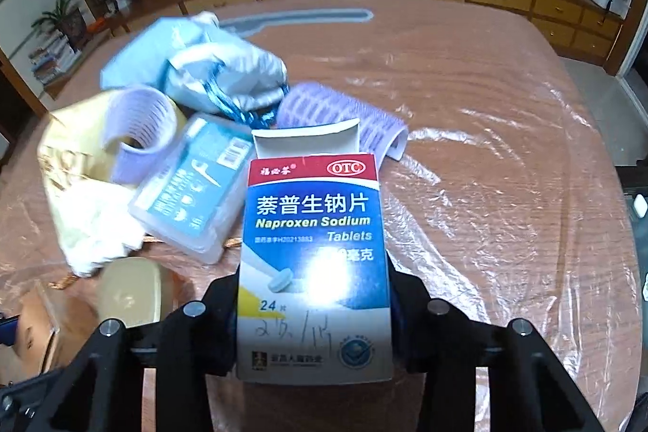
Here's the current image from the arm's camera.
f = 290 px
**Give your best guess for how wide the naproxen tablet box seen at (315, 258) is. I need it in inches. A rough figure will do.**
2 in.

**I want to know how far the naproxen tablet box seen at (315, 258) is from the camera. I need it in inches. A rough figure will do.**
3 in.

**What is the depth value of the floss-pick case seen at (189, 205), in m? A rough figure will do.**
0.14 m.

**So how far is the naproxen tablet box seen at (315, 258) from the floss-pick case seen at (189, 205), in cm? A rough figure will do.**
8 cm.

